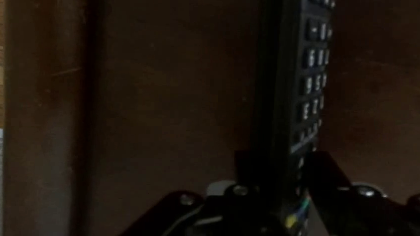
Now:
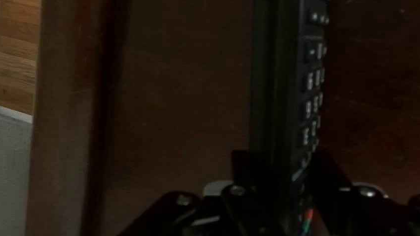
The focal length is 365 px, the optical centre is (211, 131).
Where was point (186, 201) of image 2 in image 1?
on the gripper
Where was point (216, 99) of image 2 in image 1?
[224, 71]
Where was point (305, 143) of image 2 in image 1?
moved
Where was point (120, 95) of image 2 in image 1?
[107, 75]
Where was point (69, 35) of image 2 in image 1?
[46, 4]
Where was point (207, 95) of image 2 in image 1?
[213, 68]
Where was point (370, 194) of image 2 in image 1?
on the gripper
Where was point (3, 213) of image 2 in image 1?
out of view
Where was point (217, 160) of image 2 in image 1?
[228, 137]
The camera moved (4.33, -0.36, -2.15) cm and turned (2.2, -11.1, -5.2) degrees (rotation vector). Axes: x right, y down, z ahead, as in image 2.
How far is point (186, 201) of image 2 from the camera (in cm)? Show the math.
In image 1: it moves with the camera, so can't triangulate
Depth by eye: about 11.8 cm
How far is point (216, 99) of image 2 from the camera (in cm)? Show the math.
In image 1: (224, 71)
Lens distortion: small
With the camera's turn undone = (224, 71) rotated by (-2.2, 11.1, 5.2) degrees = (301, 89)
Disparity in x = 301 - 216 = 85 px
Pixels from centre = 301 - 211 = 90 px
Depth = (focal length * move right - pixels from centre * move ahead) / disparity = (365 * 4.33 - 90 * (-2.15)) / 85 = (1580.45 - (-193.5)) / 85 = 1773.95 / 85 = 20.9 cm
